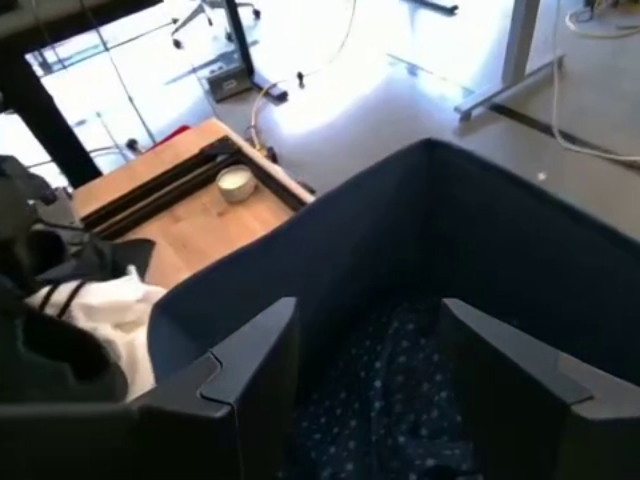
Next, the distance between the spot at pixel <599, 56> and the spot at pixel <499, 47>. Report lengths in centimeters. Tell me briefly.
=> roughly 53.0 cm
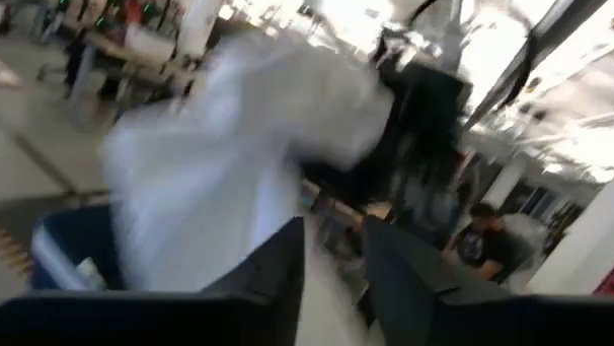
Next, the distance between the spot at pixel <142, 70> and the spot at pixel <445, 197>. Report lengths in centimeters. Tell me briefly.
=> roughly 402.9 cm
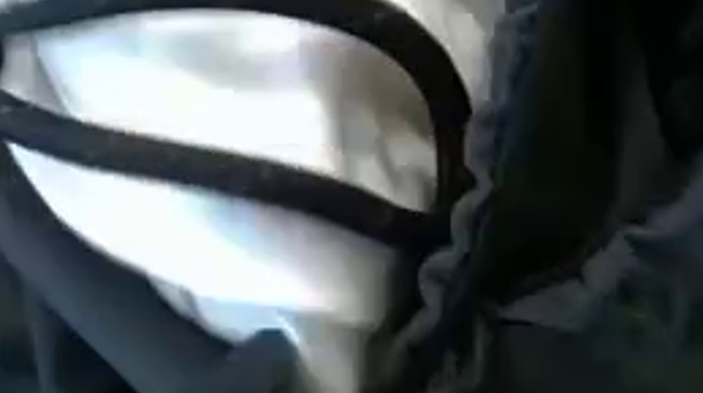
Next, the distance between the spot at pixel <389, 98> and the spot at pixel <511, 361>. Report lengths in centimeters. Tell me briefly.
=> roughly 4.7 cm
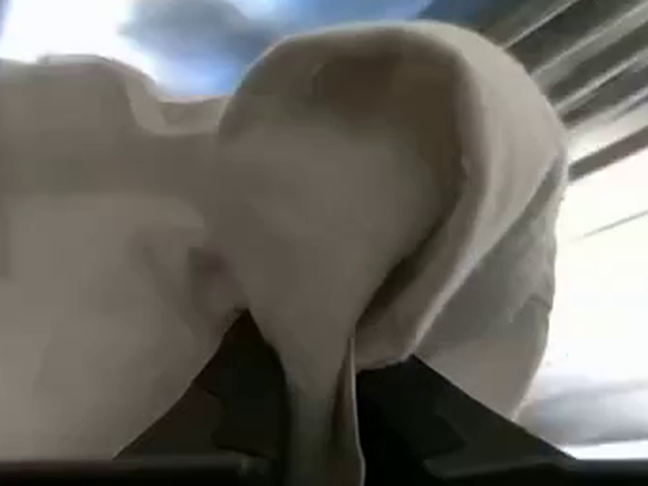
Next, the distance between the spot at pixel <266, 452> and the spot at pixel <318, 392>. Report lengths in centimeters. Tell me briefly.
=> roughly 2.5 cm
